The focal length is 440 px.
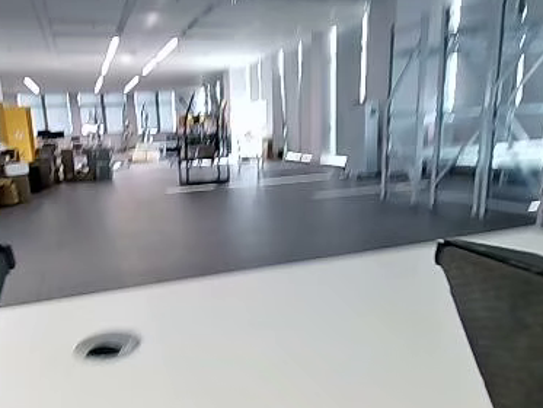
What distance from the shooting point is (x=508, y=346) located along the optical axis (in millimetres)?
71

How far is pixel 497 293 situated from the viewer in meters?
0.075

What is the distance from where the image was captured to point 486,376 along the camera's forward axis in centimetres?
7.9

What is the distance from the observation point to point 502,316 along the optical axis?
0.073 meters

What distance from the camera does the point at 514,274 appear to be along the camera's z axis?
0.070 metres

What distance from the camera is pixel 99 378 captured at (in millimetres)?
320

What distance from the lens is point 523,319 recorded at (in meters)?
0.067
